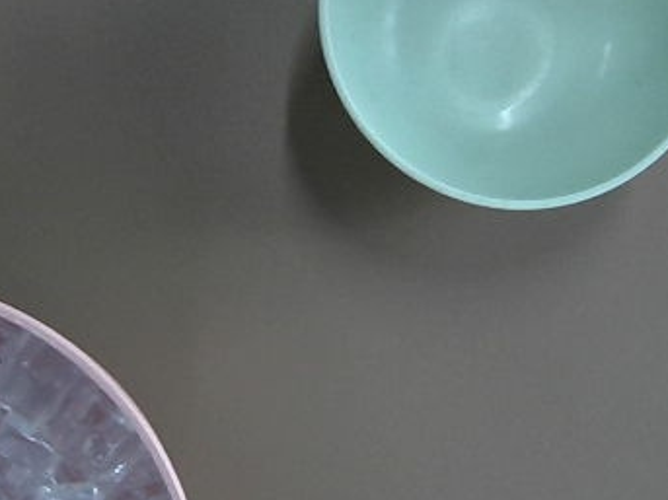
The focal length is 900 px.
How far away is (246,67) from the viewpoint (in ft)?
1.154

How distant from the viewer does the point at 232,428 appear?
351 millimetres

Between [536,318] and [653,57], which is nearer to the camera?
[653,57]

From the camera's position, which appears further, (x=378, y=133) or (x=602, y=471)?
(x=602, y=471)

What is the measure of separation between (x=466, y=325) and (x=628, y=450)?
8.1 cm

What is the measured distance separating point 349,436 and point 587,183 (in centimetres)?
13.3

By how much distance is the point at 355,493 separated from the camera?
0.354m

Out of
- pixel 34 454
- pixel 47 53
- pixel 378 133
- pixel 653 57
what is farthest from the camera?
pixel 47 53

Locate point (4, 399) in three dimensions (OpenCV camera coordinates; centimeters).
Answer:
(-10.3, 4.7, 27.9)

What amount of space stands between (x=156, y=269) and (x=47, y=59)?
93 millimetres

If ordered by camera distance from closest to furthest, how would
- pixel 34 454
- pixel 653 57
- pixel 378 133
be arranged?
pixel 34 454 < pixel 378 133 < pixel 653 57

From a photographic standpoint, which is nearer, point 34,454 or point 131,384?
point 34,454

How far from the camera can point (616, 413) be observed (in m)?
0.360

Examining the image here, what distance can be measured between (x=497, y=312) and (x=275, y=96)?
0.400ft

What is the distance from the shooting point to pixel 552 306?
35.9cm

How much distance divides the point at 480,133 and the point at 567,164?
0.041m

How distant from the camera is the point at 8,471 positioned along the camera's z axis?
0.282 metres

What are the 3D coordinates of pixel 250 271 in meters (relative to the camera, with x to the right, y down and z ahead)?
(-0.033, 0.008, 0.352)

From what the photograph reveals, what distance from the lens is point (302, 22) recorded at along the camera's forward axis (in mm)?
353

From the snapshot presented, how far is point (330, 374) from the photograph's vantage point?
13.91 inches

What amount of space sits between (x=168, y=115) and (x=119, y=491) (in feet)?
0.478

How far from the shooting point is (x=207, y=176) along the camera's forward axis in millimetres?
351

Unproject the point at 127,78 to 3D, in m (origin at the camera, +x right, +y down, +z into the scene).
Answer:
(-0.081, -0.067, 0.349)
